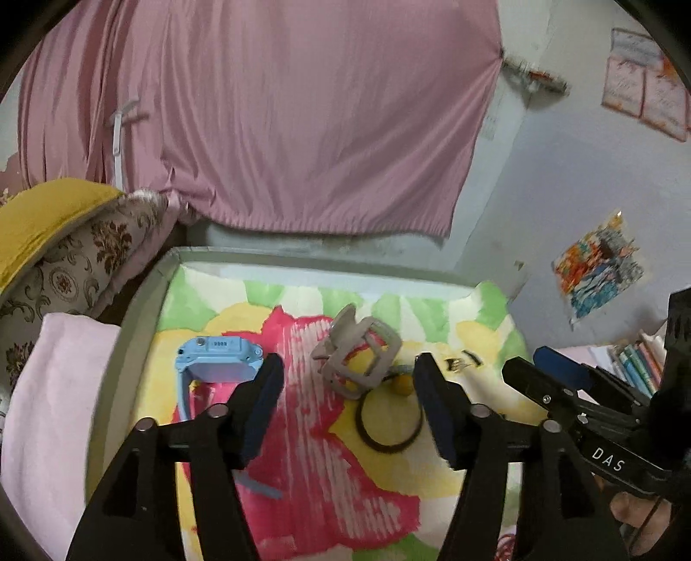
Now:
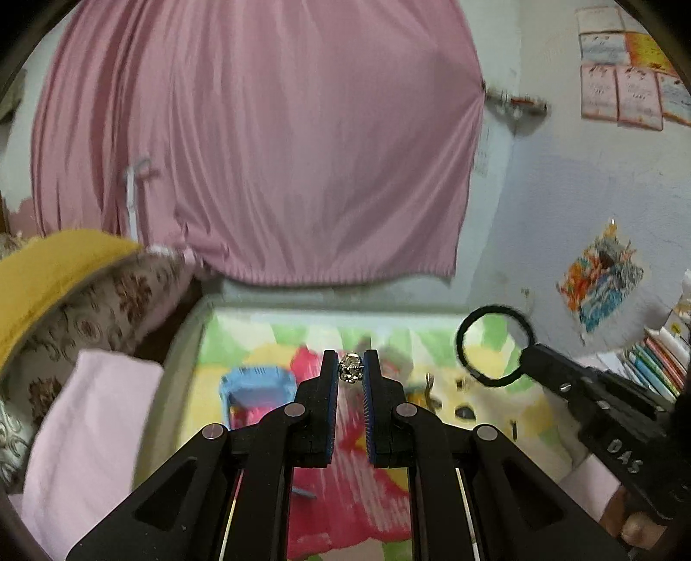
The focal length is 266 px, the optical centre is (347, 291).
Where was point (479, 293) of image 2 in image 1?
[471, 257]
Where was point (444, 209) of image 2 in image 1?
[445, 168]
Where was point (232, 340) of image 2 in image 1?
[199, 299]
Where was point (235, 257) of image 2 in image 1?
[221, 202]
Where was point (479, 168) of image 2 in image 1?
[486, 132]
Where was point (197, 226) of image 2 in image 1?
[184, 170]
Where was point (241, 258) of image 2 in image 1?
[228, 203]
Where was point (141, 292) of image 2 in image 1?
[120, 241]
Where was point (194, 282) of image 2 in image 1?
[179, 227]
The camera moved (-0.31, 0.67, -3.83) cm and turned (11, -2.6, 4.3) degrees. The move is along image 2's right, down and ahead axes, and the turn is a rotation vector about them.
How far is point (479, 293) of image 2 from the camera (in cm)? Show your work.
Same point in image 1: (471, 257)
Lens distortion: too large to triangulate
Depth by eye ≈ 133.5 cm
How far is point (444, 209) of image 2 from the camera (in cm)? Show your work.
Same point in image 1: (445, 168)
Lens distortion: too large to triangulate
Depth by eye ≈ 112.0 cm
